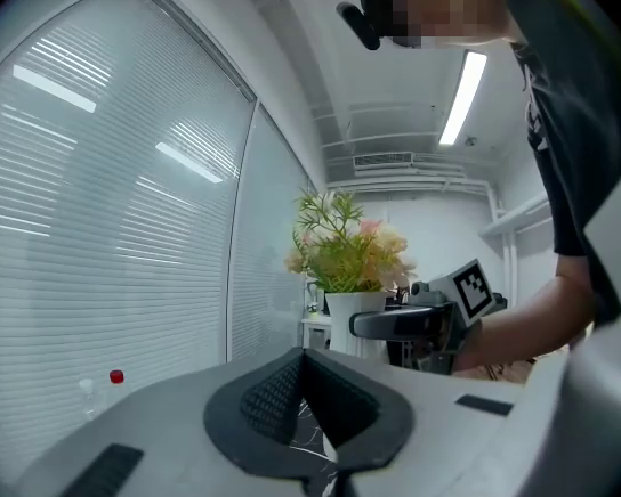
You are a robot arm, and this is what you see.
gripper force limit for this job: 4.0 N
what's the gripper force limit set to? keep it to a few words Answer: 4.0 N
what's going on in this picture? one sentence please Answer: a person in a dark short-sleeved top is using a hand-held gripper next to a white vase of flowers in a white room, seen from between another gripper's dark jaws.
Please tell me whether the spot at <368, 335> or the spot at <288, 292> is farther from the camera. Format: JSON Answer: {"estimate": "spot at <288, 292>"}
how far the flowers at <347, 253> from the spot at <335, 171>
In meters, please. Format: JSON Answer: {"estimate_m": 3.13}
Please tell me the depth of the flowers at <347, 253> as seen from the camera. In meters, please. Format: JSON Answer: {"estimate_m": 0.16}
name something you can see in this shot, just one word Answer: flowers
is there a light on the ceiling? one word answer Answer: yes
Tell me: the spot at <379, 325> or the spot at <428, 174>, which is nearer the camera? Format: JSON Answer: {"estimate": "spot at <379, 325>"}
